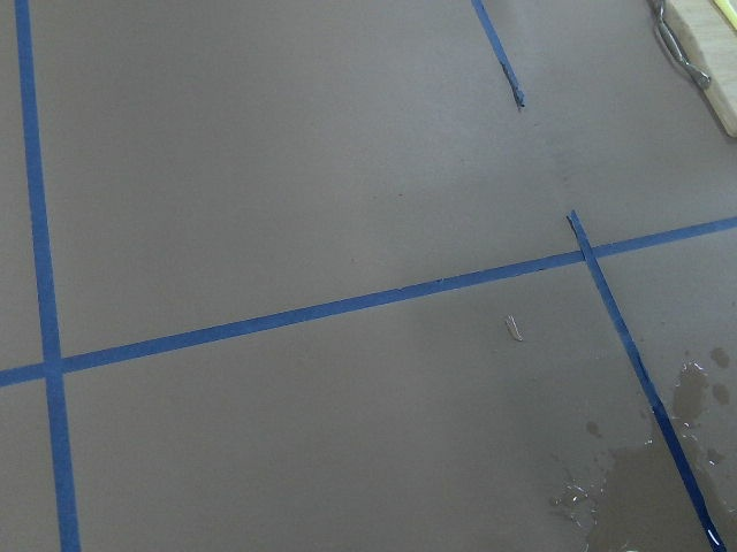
What depth does the camera see the spot at pixel (x=442, y=424) at, in centimetres? Digits only.
=> 37.2
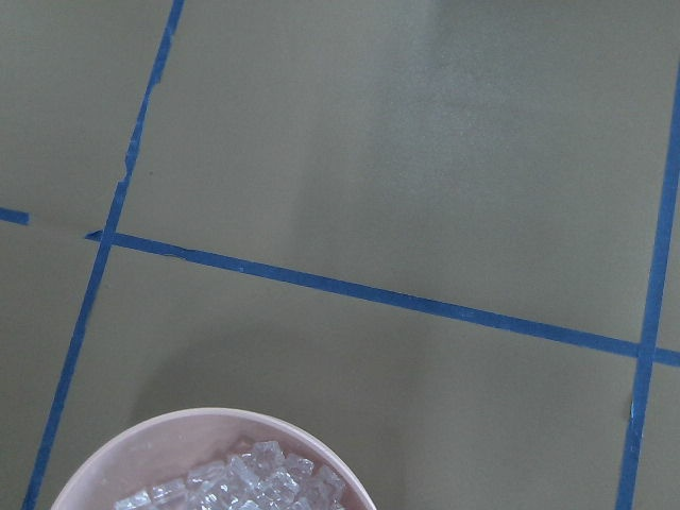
What depth does the camera see the spot at pixel (x=166, y=230) at, in centimetres? Digits only.
=> 38.6
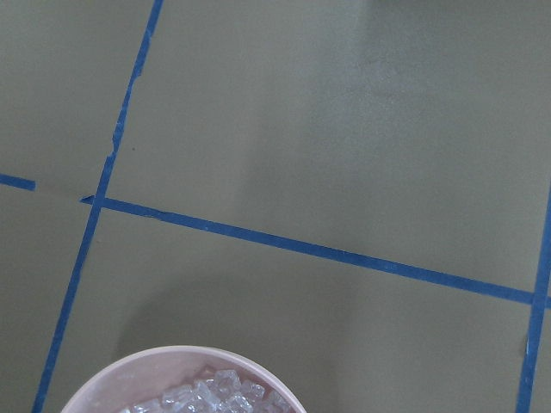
What depth does the camera see the spot at pixel (x=255, y=370) at, in centimetres? Digits only.
=> 25.6
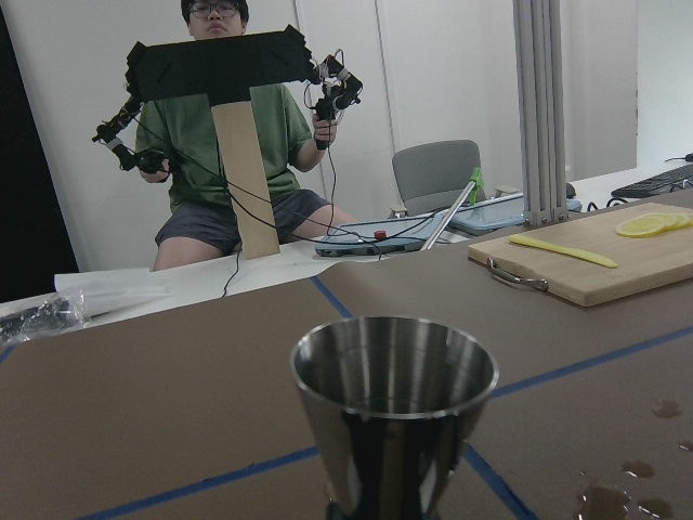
What depth does the camera see the spot at pixel (x=408, y=56) at, in centimetres? Digits only.
=> 266.6
